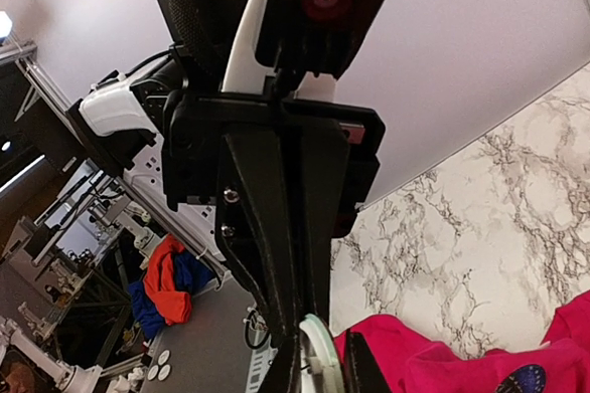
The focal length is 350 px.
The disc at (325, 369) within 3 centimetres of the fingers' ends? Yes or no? Yes
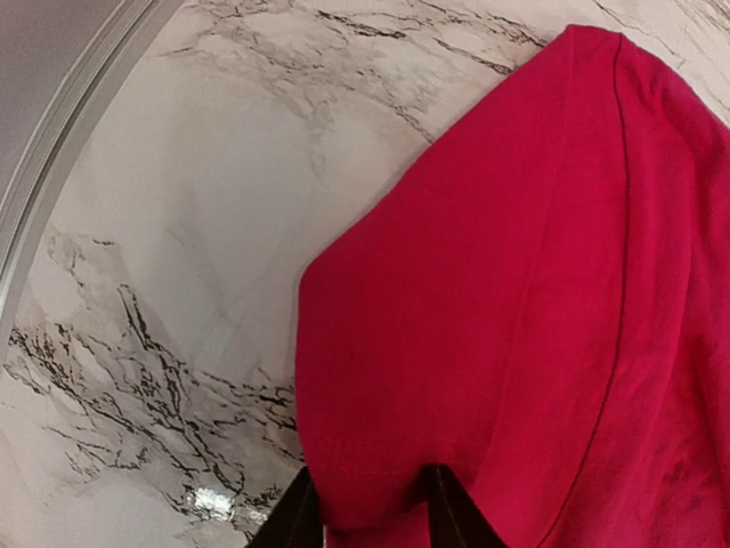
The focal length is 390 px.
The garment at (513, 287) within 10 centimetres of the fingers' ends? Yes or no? Yes
